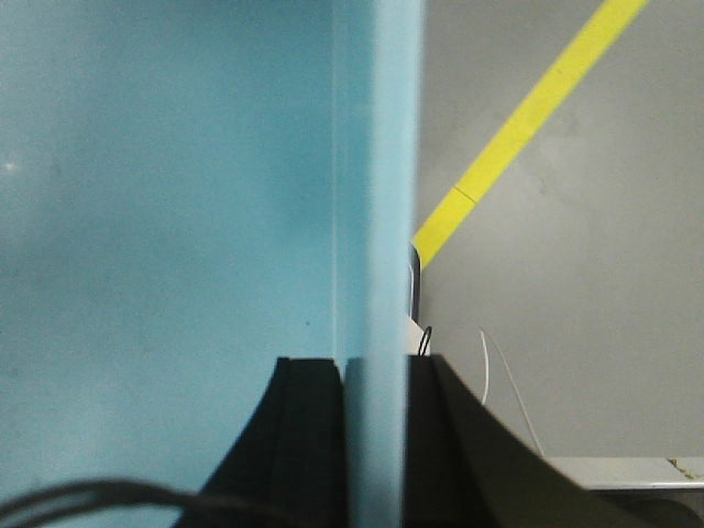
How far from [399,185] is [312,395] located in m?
0.041

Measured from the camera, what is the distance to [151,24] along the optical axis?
206mm

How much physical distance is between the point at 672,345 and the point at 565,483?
43.44 inches

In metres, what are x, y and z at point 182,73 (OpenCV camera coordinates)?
(-0.064, -0.066, 0.209)

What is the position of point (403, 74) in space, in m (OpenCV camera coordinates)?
(0.009, -0.028, 0.090)

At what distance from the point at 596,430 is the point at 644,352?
167 millimetres

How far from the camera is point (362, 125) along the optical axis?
159mm

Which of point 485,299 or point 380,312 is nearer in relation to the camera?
point 380,312

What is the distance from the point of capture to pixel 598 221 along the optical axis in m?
1.006

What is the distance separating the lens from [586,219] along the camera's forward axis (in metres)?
1.006

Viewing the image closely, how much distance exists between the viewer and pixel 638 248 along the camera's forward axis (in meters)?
1.012

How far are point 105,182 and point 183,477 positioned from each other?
0.119 m

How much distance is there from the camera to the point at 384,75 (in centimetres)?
8.9

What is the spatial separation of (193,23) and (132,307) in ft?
0.362

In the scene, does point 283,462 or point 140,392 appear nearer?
point 283,462

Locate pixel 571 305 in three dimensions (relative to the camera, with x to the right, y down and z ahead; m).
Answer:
(0.407, 0.110, 1.011)

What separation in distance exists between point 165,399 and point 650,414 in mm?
1036

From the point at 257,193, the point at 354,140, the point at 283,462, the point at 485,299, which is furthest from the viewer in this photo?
the point at 485,299

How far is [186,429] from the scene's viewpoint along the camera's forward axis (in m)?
0.213

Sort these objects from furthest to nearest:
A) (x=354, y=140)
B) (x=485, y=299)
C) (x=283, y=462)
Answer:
(x=485, y=299), (x=354, y=140), (x=283, y=462)

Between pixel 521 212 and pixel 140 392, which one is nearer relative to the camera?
pixel 140 392

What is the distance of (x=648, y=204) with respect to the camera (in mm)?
1016

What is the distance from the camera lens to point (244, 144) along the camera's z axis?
21.3cm
